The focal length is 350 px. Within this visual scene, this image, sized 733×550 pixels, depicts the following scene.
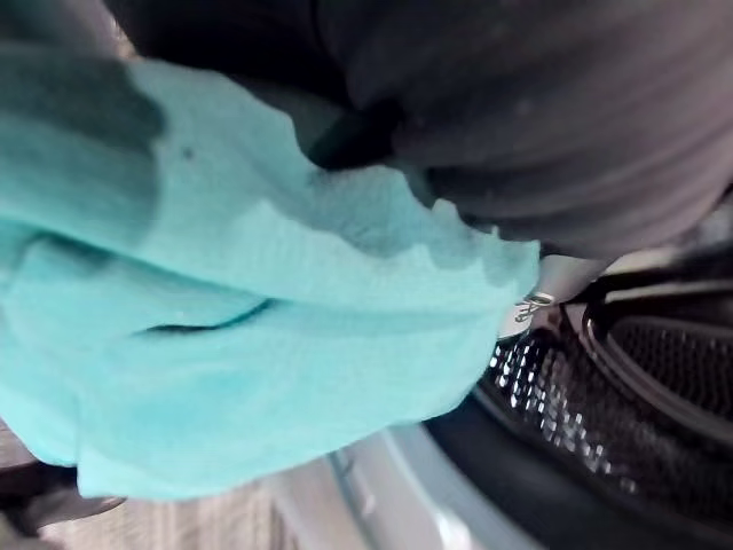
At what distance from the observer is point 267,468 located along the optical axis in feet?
0.348

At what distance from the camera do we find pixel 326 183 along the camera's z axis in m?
0.062

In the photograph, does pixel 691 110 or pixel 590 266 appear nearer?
pixel 691 110

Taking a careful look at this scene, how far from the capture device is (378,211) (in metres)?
0.063

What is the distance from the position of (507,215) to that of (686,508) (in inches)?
6.33

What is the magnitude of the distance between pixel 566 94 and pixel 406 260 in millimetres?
35

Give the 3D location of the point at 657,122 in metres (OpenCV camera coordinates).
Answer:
(0.045, -0.026, 0.055)

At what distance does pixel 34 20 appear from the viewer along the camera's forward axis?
0.128m

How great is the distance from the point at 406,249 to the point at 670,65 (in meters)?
0.046

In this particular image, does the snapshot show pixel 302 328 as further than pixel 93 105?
Yes

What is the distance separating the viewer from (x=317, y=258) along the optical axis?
6.2 cm

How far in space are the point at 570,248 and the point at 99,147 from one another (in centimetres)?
8.6

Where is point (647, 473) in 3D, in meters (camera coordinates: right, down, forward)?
(0.120, 0.082, 0.153)

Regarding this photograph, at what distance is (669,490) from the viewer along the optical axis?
14.5 centimetres

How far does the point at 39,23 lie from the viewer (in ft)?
0.425

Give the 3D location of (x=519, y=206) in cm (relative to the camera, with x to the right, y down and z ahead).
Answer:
(2.6, -1.5, 6.3)

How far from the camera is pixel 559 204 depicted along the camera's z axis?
62 mm

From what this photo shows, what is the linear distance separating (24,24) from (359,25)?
15.9 cm

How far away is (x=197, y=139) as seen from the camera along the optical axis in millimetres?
53

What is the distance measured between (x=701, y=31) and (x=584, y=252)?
0.041 metres
